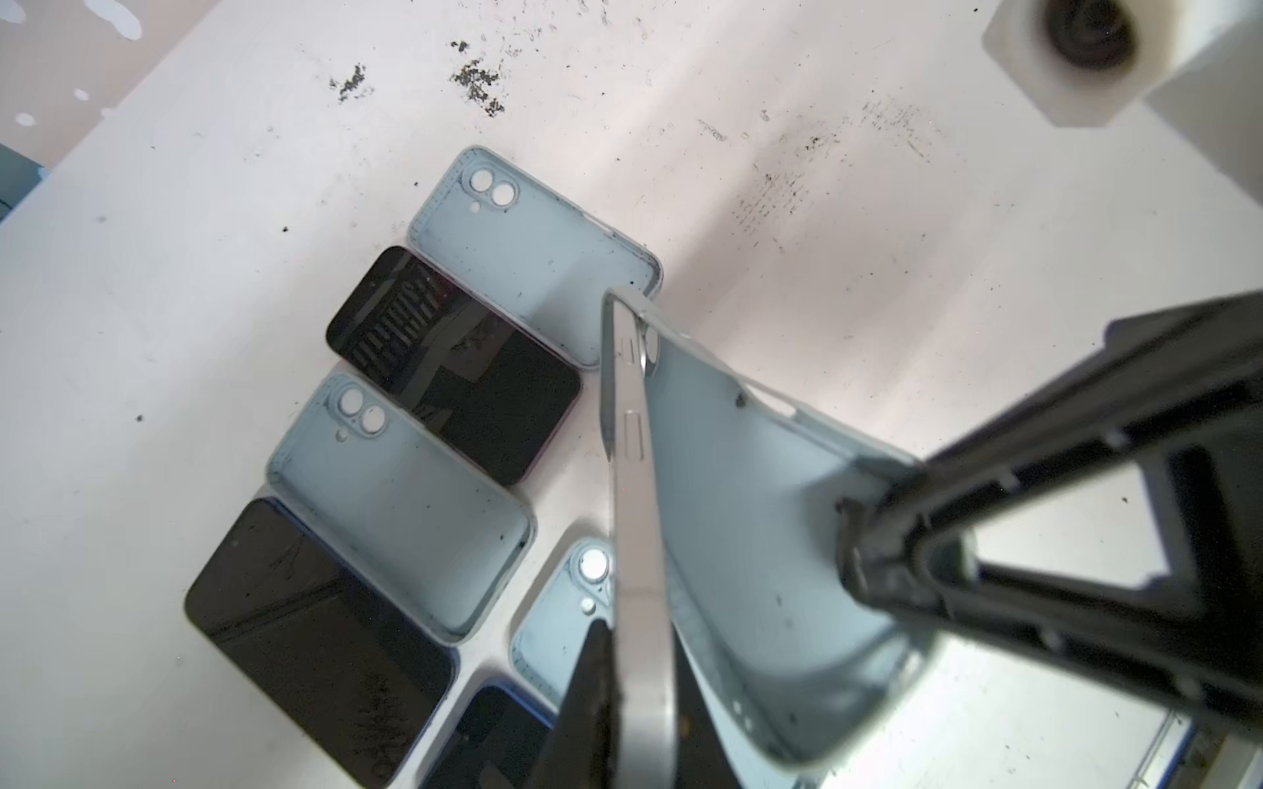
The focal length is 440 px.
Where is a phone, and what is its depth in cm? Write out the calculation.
Pixel: (445, 354)
Edges: (354, 289), (550, 435)
Span in pixels = √((550 − 354)² + (435 − 289)²) = 244 px
Actual span ≈ 14.7 cm
Depth = focal length × actual span / span in pixels = 440 × 14.7 / 244 = 26.5 cm
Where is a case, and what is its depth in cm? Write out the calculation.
Pixel: (528, 253)
Edges: (497, 310), (571, 202)
Span in pixels = √((571 − 497)² + (310 − 202)²) = 131 px
Actual span ≈ 7.7 cm
Depth = focal length × actual span / span in pixels = 440 × 7.7 / 131 = 25.9 cm
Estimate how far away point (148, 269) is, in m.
0.294
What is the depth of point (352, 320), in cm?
26.4
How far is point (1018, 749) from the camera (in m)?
0.203
